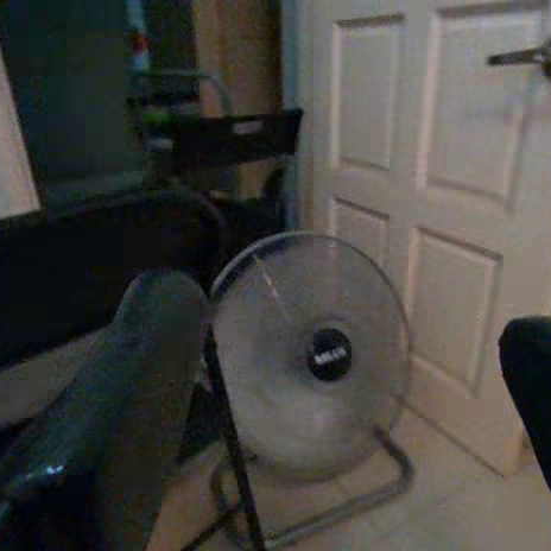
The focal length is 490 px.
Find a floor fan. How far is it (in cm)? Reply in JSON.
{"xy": [311, 325], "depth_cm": 81.6}
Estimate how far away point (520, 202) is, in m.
0.827
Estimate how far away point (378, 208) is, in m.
1.107
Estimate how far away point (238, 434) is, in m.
0.756
